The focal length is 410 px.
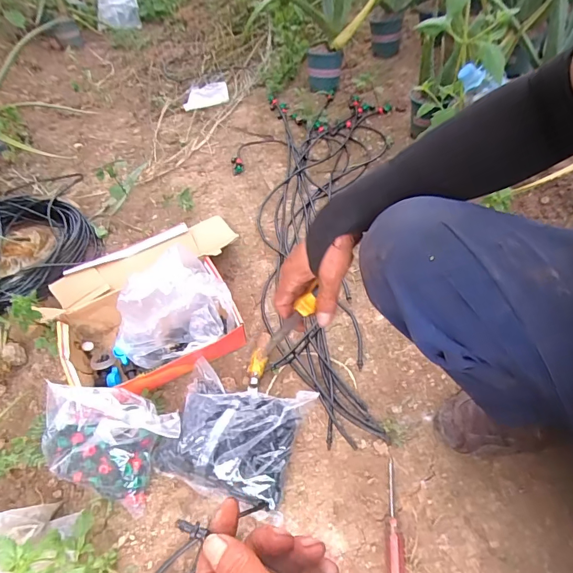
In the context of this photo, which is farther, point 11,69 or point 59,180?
point 11,69

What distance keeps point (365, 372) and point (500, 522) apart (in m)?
0.28

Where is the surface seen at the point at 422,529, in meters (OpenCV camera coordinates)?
(0.184, 0.329, 0.551)

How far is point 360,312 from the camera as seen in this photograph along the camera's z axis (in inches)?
30.60

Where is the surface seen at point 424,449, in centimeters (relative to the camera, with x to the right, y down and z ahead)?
(21.0, 24.7, 61.6)

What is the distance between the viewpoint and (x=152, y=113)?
146.8cm

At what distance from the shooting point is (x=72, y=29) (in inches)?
75.27

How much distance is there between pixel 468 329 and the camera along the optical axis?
35.9cm

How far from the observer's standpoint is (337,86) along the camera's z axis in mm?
1380

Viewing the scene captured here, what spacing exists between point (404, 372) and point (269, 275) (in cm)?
33.8

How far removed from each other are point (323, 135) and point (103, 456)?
39.44 inches

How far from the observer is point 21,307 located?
65.6 centimetres

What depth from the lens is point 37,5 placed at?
75.65 inches

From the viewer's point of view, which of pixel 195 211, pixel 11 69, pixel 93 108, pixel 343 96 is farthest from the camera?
pixel 11 69

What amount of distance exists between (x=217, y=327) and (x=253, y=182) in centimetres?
51.4

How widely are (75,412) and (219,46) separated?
5.283 feet

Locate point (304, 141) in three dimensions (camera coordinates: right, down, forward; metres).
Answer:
(0.053, -0.428, 1.201)

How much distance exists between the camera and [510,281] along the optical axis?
13.66 inches

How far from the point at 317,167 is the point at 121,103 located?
0.89 meters

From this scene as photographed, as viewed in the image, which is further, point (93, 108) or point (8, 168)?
point (93, 108)

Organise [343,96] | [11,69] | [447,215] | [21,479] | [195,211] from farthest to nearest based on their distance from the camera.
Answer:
[11,69]
[343,96]
[195,211]
[21,479]
[447,215]

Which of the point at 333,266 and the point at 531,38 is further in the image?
the point at 531,38

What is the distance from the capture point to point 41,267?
0.86 metres
